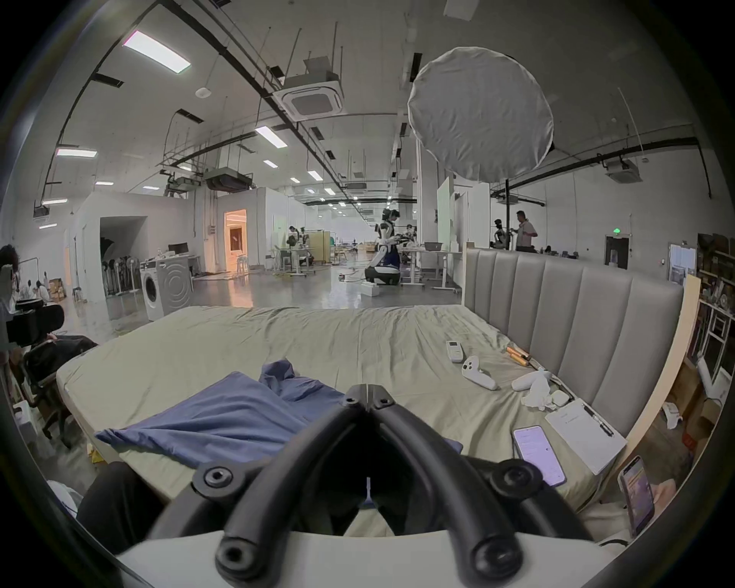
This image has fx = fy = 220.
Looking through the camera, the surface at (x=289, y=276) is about 225.6 inches away.
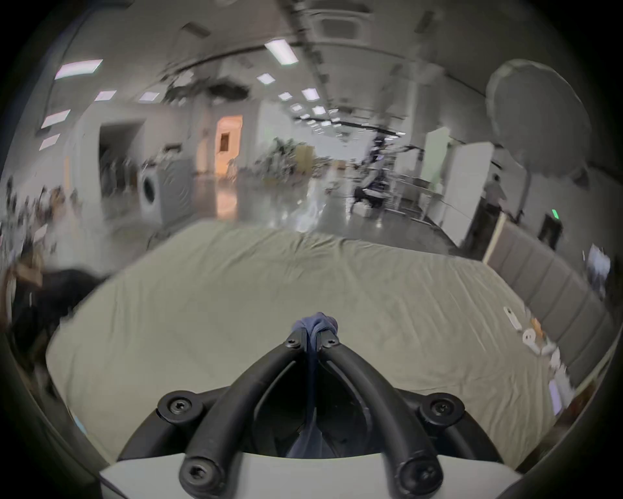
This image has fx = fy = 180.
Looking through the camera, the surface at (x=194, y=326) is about 15.1 inches away.
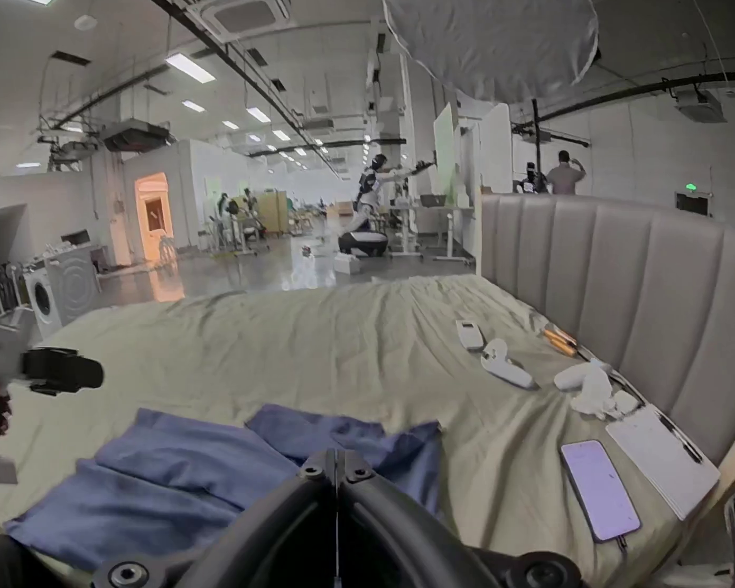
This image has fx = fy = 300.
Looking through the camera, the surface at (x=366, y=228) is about 174.5 inches away.
